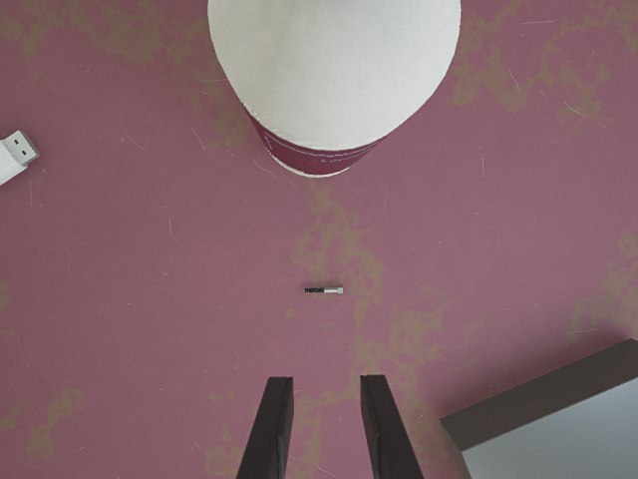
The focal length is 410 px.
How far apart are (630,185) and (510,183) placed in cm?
6.6

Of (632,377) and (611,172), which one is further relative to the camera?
(611,172)

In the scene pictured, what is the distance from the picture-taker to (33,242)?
0.209 m

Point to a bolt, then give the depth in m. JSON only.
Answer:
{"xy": [326, 289], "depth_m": 0.214}

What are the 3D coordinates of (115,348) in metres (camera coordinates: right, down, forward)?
(-0.107, 0.057, 0.215)

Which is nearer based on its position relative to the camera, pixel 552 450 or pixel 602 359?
pixel 552 450

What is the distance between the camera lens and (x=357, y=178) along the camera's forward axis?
214 mm

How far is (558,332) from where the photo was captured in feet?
0.739

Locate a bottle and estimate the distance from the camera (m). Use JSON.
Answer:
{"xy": [332, 71], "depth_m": 0.080}

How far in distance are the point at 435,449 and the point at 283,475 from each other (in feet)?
0.564

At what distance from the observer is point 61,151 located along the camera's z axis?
0.207 meters

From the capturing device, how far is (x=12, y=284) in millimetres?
210

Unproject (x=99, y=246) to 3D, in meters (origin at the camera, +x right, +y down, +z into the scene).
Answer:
(-0.113, 0.004, 0.211)

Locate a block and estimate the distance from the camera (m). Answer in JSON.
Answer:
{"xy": [555, 423], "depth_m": 0.196}

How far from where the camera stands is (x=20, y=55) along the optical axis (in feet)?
0.665

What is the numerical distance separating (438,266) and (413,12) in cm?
16.3

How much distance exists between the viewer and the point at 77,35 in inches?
8.00

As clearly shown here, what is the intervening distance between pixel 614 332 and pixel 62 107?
0.315 meters

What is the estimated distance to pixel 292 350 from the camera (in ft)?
0.720

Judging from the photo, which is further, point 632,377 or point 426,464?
point 426,464
